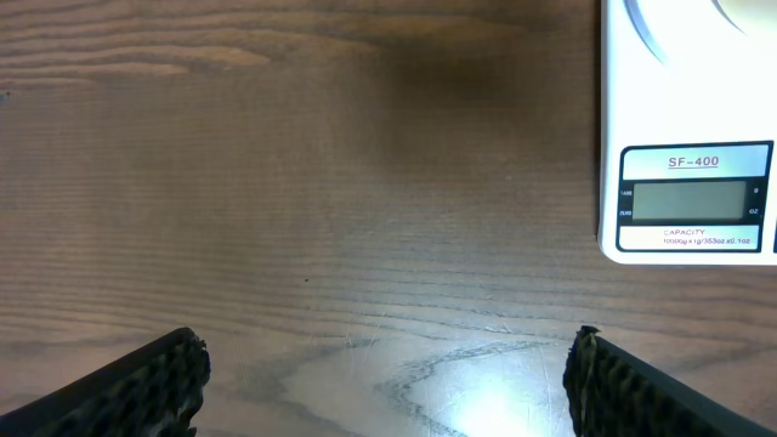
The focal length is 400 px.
How far is the display near column 675, row 200 from the end of the gripper fingers? (in millimetres) A rough figure will do. Number only.
Answer: 183
My hand camera: how far up or down to the scale near column 688, row 50 from my aim? (in millimetres) A rough figure will do.
Answer: up by 63
How far forward of the tool tip is the scale near column 688, row 50, along the tool axis? (in millimetres) A rough figure will do. Number only.
Answer: 130
Need to know: does aligning with the scale near column 688, row 50 require a leftward move of the jaws? (Y/N)
Answer: N
